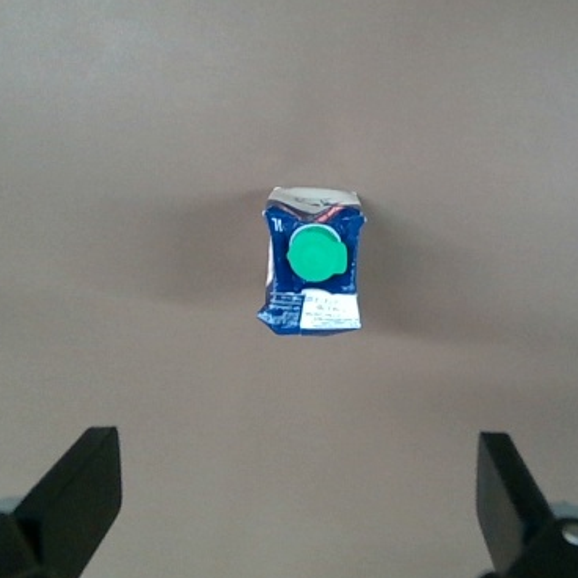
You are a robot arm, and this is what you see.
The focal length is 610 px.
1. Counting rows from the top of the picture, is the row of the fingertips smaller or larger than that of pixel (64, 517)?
The row number is smaller for the fingertips.
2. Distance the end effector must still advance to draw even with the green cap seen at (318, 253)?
About 19.2cm, forward only.
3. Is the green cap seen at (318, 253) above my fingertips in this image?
Yes.
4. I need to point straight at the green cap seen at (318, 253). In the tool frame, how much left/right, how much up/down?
Move 0.3cm to the left and 2.1cm up.
